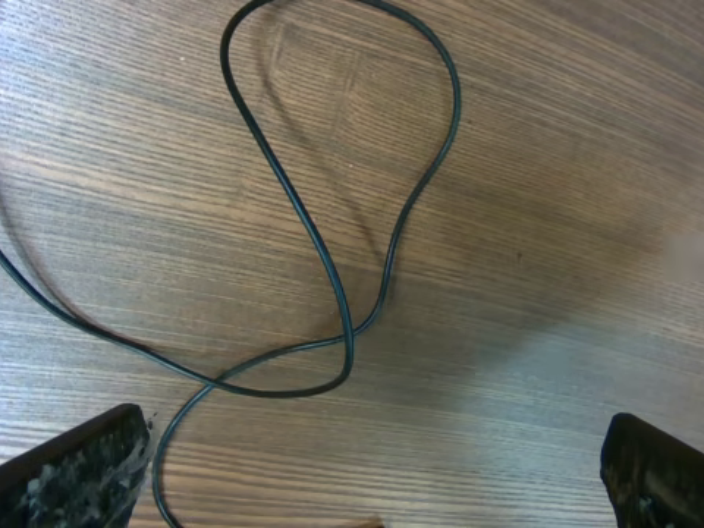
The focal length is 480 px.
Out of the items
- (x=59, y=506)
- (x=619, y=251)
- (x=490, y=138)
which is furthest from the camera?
(x=619, y=251)

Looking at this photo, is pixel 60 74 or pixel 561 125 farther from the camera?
pixel 561 125

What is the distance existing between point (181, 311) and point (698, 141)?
12.37 inches

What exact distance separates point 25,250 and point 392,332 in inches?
7.22

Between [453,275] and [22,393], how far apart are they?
229 millimetres

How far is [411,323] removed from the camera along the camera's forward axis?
0.27m

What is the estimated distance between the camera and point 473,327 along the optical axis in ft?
0.92

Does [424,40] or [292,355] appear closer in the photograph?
[424,40]

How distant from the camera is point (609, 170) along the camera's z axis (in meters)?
0.27

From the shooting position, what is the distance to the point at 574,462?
0.33 meters

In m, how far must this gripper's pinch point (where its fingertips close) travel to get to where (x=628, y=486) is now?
0.05

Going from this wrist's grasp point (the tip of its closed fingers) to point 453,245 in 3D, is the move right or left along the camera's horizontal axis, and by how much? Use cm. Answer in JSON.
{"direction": "right", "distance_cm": 5.2}

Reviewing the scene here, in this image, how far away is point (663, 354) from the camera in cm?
31.7

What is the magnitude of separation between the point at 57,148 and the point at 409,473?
264 mm

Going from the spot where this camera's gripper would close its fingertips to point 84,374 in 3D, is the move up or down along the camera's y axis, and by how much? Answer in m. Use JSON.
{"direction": "down", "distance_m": 0.022}

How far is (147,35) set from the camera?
209mm

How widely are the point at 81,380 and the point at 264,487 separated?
119mm

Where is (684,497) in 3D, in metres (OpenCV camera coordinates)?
(0.051, 0.036, 0.068)

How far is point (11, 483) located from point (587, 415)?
33.8 centimetres

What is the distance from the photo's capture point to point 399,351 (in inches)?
10.88

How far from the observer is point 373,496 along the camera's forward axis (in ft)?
1.00

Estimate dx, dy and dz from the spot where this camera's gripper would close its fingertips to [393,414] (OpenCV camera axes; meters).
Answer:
(0.020, 0.057, 0.193)

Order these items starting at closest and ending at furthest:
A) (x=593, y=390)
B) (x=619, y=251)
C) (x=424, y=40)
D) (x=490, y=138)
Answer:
(x=424, y=40) < (x=490, y=138) < (x=619, y=251) < (x=593, y=390)

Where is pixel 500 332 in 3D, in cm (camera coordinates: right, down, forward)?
(9.1, 4.2, 28.6)

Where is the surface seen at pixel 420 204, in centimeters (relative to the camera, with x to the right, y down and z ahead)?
(3.7, -3.2, 25.3)

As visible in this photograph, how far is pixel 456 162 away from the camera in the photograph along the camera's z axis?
250 millimetres

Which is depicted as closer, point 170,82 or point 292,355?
point 170,82
